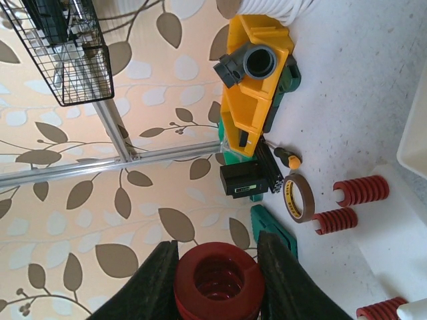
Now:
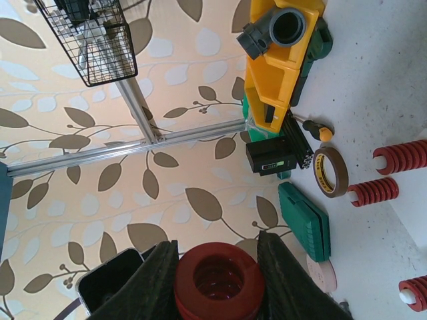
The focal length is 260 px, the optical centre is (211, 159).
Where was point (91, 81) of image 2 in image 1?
[66, 101]
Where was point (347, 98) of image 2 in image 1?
[313, 130]
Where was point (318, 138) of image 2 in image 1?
[287, 165]
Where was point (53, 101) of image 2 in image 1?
[23, 115]
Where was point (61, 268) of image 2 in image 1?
[18, 293]
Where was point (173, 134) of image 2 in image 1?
[148, 153]
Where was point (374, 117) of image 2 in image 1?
[336, 150]
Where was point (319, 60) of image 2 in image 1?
[289, 93]
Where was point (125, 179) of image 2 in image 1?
[96, 197]
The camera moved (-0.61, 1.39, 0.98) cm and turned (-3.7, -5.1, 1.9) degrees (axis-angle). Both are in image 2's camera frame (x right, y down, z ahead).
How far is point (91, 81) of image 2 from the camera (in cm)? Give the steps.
In image 1: (66, 101)
Lens distortion: small
Corrected for the turn = (66, 101) rotated by (3.7, 5.1, -1.9) degrees = (91, 90)
Shift in y = 90 - 81 = 9 px, too small to triangulate
Depth by eye: about 45.4 cm
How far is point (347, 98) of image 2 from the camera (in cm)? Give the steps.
In image 1: (313, 130)
Lens distortion: small
Corrected for the turn = (313, 130) rotated by (3.7, 5.1, -1.9) degrees = (341, 107)
Shift in y = 107 - 98 = 9 px, too small to triangulate
Depth by eye: about 41.6 cm
